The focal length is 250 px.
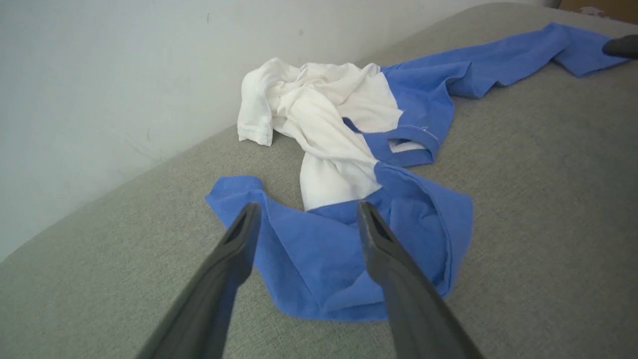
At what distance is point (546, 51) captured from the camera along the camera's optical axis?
1.010ft

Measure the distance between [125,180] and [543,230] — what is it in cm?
63.9

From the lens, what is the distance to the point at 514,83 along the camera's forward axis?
0.987ft

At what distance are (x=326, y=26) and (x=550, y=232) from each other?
0.49 metres

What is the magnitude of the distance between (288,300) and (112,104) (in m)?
0.45

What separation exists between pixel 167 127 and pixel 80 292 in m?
0.32

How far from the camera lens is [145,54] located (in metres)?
0.38

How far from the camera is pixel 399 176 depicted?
0.17 meters

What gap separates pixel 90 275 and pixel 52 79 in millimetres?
311

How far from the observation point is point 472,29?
1.509ft

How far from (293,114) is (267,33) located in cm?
27.3

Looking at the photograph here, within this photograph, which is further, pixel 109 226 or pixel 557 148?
pixel 109 226

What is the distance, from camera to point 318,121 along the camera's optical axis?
0.804ft

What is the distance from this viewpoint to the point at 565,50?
0.32m

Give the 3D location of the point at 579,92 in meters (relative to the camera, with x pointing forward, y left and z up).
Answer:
(0.274, -0.312, 0.096)

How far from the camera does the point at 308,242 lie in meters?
0.19

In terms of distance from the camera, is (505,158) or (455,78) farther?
(455,78)

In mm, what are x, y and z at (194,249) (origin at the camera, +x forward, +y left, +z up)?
(232, 117, -72)

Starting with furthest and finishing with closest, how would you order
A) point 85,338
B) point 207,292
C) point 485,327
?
point 85,338 > point 485,327 > point 207,292

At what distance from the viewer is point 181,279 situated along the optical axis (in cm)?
21.3

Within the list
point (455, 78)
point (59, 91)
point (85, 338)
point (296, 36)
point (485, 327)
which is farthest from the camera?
point (296, 36)

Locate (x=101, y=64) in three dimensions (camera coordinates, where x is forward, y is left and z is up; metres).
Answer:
(0.364, 0.331, 0.168)

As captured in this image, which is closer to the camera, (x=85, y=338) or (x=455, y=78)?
(x=85, y=338)
